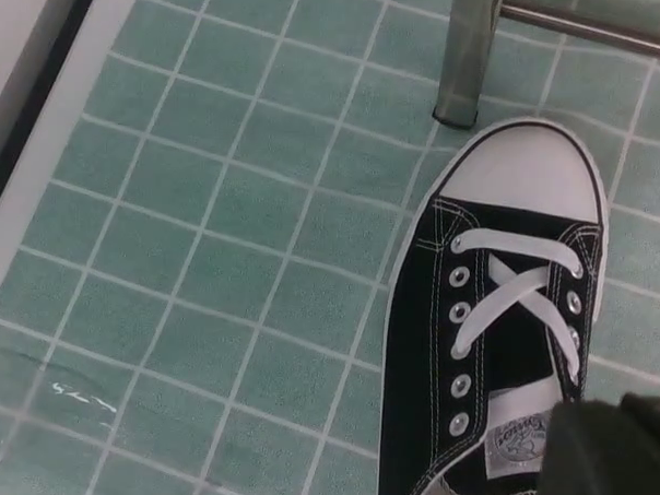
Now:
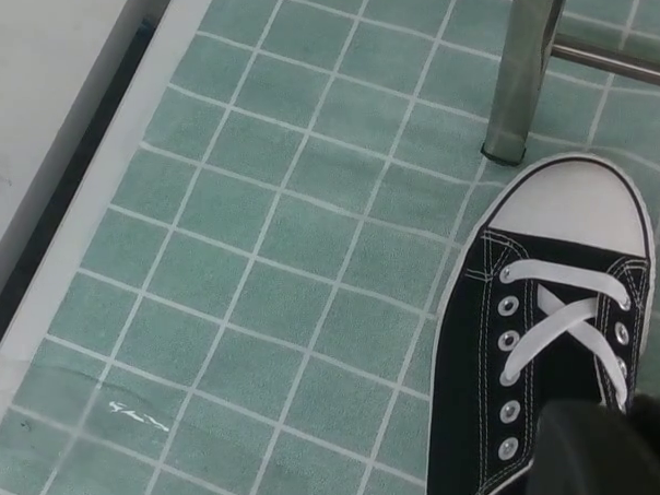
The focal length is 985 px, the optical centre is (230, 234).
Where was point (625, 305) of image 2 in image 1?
[577, 273]
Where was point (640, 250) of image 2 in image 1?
[593, 216]
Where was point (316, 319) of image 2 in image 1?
[266, 293]
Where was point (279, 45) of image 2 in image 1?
[224, 9]
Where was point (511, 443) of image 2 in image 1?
[462, 418]
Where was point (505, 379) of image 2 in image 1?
[456, 353]
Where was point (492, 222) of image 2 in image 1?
[443, 190]
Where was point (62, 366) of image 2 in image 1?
[5, 348]
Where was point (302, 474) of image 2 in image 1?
[254, 452]
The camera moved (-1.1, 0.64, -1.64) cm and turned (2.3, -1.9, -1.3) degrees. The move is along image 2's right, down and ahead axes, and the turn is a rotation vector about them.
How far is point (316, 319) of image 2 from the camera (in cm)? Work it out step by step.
Same point in image 1: (266, 293)
Lens distortion: small
Corrected for the turn = (266, 293) rotated by (-2.3, 1.9, 1.3) degrees = (297, 334)
Shift in x = 297 − 316 = -19 px
Pixels from centre = 297 − 230 = 67 px
Depth = (focal length × move right − pixels from centre × move ahead) ÷ shift = (985 × (-1.1) − 67 × (-1.64)) ÷ (-19) = (-1083.5 − (-109.88)) ÷ (-19) = -973.62 ÷ (-19) = 51.2 cm
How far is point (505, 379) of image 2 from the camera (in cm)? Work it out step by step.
Same point in image 1: (456, 353)
Lens distortion: small
Corrected for the turn = (456, 353) rotated by (-2.3, 1.9, 1.3) degrees = (489, 400)
Shift in y = 400 − 379 = 21 px
Pixels from centre = 400 − 234 = 166 px
Depth = (focal length × move down − pixels from centre × move ahead) ÷ shift = (985 × 0.64 − 166 × (-1.64)) ÷ 21 = (630.4 − (-272.24)) ÷ 21 = 902.64 ÷ 21 = 43.0 cm
